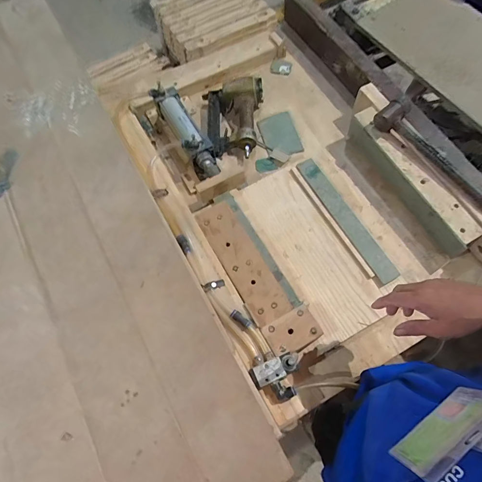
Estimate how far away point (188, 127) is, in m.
0.759
